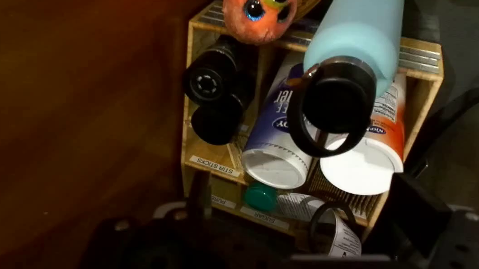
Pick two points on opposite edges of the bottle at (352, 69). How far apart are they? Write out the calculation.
Actual size: about 7.2 cm
Opposite edges: (305, 56), (392, 81)
Apparent size = sqrt((392 - 305)^2 + (81 - 56)^2) = 91 px
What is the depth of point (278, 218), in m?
0.57
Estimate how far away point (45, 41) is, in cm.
23.9
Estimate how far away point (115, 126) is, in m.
0.35
